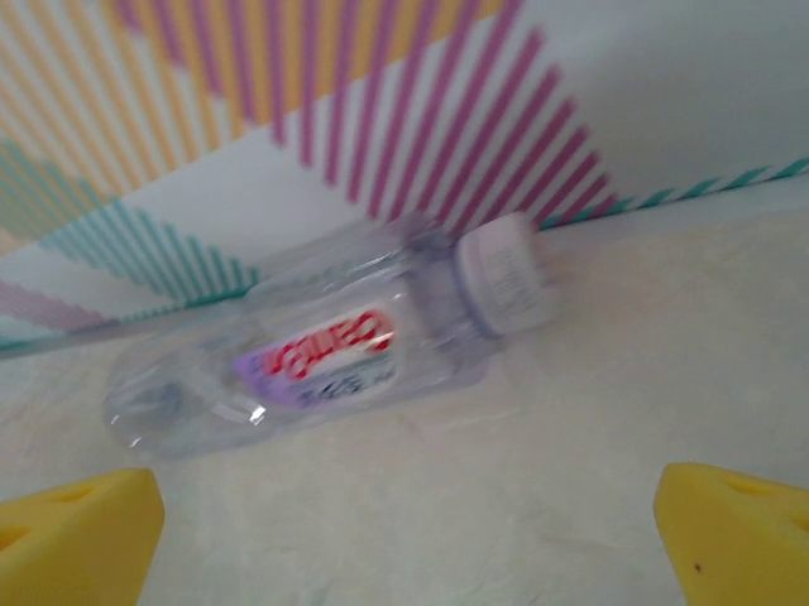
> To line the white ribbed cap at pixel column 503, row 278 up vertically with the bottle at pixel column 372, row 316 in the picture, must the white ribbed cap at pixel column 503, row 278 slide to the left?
yes
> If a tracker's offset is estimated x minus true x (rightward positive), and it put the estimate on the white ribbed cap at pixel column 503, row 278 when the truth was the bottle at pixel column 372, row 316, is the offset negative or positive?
positive
